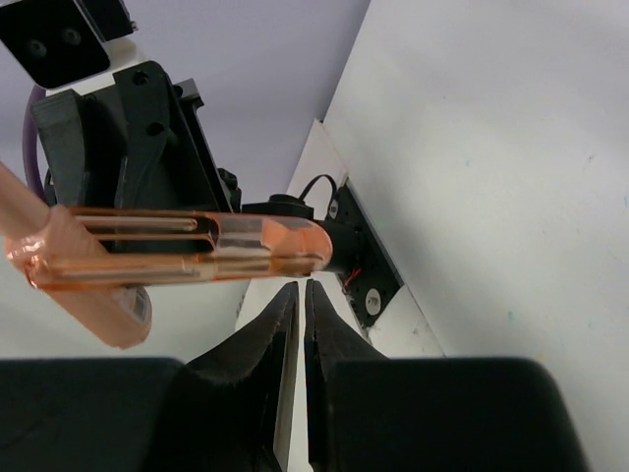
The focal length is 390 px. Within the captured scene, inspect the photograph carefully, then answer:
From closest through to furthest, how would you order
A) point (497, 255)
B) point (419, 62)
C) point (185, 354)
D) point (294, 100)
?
point (497, 255)
point (419, 62)
point (294, 100)
point (185, 354)

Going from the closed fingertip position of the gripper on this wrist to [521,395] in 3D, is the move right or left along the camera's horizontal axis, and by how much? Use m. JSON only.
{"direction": "right", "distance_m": 0.022}

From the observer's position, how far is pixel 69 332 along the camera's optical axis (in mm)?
837

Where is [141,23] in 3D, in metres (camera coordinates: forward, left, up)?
(0.527, 0.240, 0.296)

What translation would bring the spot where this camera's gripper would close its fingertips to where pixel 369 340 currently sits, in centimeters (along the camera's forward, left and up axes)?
(29.2, -6.5, -9.6)

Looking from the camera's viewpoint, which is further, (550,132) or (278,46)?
(278,46)

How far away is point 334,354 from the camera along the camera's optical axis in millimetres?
79

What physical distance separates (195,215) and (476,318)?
260mm

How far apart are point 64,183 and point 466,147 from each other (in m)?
0.301

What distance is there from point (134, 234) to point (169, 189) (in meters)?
0.078

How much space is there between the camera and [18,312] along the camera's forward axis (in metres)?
0.765

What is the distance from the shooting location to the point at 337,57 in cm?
62.0

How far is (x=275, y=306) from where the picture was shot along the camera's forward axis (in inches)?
4.53

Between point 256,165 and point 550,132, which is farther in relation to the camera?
point 256,165

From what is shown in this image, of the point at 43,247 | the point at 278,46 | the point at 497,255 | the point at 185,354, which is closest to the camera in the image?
the point at 43,247

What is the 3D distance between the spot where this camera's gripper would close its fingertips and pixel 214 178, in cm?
9.9

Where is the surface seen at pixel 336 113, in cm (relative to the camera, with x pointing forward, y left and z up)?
(60.1, -3.1, 19.4)

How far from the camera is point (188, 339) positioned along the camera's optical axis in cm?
102.3

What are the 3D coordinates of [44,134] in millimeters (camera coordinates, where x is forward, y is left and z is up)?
(178, 126, 49)

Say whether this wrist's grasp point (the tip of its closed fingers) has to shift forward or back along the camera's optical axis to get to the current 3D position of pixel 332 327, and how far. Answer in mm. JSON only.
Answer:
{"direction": "back", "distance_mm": 53}

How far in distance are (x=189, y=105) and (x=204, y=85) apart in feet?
1.452

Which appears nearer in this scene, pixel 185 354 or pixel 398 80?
pixel 398 80

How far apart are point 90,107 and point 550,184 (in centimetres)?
28.1

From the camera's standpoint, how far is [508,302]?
281 millimetres

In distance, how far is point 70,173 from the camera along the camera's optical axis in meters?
0.168

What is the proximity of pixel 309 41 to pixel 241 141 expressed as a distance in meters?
0.199

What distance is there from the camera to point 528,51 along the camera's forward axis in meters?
0.290
